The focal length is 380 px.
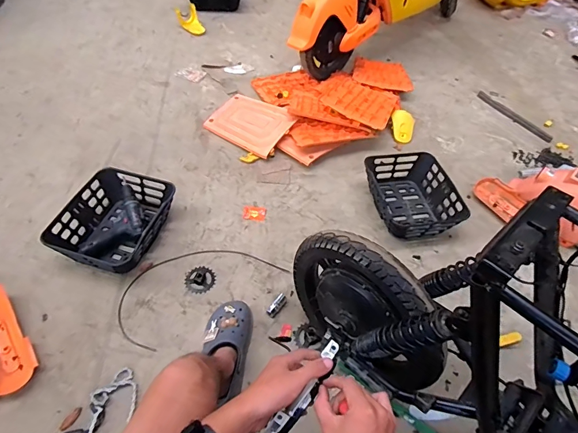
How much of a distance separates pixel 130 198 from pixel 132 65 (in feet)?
3.040

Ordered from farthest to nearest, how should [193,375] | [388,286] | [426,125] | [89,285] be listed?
[426,125] > [89,285] > [388,286] > [193,375]

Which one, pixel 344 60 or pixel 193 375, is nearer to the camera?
pixel 193 375

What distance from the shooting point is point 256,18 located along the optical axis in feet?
7.270

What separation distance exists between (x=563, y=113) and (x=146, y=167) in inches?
73.68

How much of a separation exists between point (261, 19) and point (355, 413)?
226.9cm

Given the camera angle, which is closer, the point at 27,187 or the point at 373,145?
the point at 27,187

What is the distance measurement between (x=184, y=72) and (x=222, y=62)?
21.7 cm

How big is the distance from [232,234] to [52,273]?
1.733 feet

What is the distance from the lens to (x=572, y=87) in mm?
1919

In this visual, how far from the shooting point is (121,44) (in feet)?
6.237

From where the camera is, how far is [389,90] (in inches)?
68.12

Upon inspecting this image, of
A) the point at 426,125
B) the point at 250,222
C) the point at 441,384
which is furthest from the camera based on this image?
the point at 426,125

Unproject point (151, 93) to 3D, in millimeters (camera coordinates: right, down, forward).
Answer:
(-606, -540, 1657)

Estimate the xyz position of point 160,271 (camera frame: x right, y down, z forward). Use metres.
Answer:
(-0.376, 0.161, 1.102)

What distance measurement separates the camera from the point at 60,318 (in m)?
1.005

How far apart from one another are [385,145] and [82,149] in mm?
1173

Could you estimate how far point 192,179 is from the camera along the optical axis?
1.344 meters

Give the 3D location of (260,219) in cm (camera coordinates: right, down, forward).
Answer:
(-9.5, 1.1, 126.1)

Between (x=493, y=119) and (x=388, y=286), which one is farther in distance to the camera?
(x=493, y=119)

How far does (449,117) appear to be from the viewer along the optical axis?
5.738 ft

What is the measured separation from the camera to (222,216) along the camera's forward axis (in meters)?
1.264

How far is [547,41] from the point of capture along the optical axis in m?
2.306
